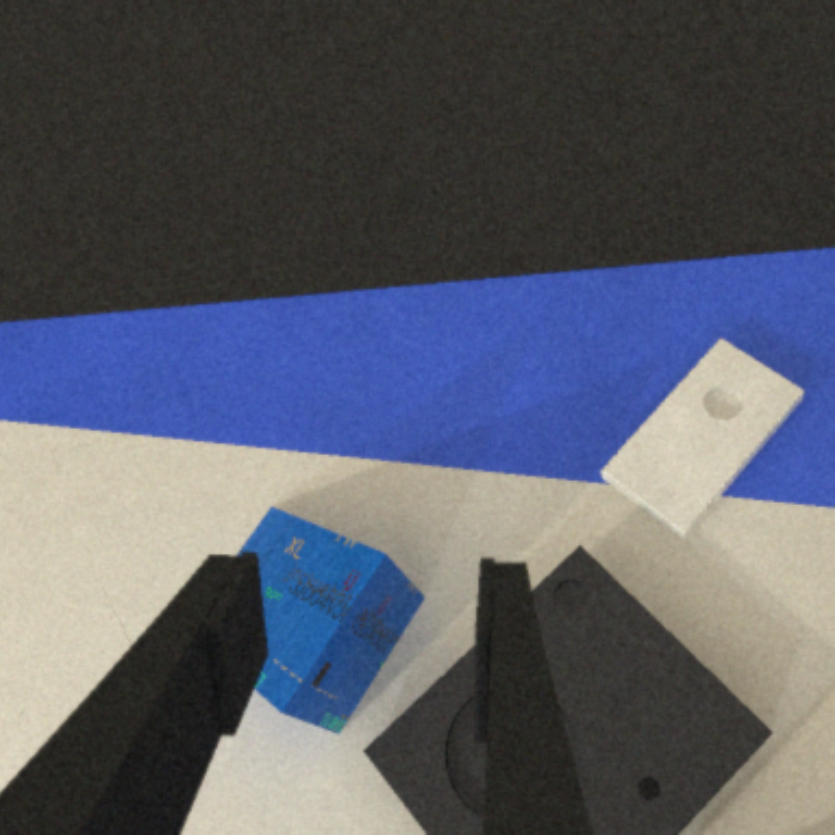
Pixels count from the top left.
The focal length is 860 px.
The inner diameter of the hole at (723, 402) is 1.5 cm.
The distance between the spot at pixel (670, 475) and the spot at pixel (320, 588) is 13.7 cm.
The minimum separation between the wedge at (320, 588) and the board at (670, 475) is 8.4 cm.
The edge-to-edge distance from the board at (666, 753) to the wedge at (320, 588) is 1.6 cm.
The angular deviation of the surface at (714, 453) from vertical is 90 degrees.
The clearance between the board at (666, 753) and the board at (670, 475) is 3.0 cm.
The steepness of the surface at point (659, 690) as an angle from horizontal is 0 degrees.
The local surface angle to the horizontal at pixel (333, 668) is 90 degrees.
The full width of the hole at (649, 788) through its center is 0.7 cm.
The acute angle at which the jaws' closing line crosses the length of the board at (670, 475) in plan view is 48 degrees.
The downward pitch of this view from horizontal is 60 degrees.
